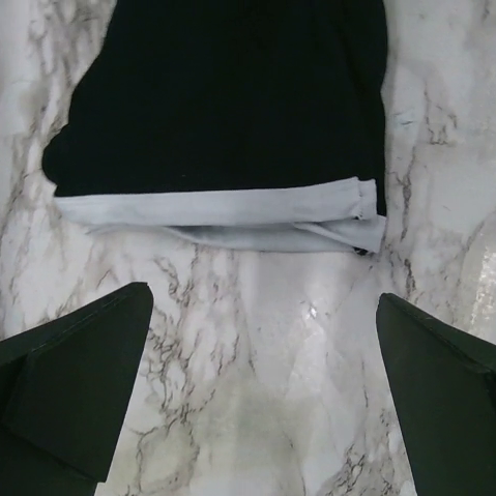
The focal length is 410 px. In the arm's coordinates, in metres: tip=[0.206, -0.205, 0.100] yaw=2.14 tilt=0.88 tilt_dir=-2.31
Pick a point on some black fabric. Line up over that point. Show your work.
Black fabric: at (203, 95)
Where the gripper would land: (305, 282)
Gap right in the picture: about -0.055 m
Gap up in the picture: about 0.105 m
Picture right, in the arm's axes = (cos(yaw), sin(yaw)) = (cos(2.14), sin(2.14)) = (-0.539, 0.842)
Picture up, in the arm's axes = (-sin(yaw), cos(yaw)) = (-0.842, -0.539)
Move = gap right * picture right + gap up * picture up = -0.055 * (-0.539, 0.842) + 0.105 * (-0.842, -0.539) = (-0.059, -0.103) m
Target = tip + move = (0.206, -0.205) + (-0.059, -0.103) = (0.147, -0.308) m
Length of the move = sqrt((-0.059)^2 + (-0.103)^2) = 0.119 m
Lined up before moving (within 0.02 m)? 0.119 >= 0.02, so no
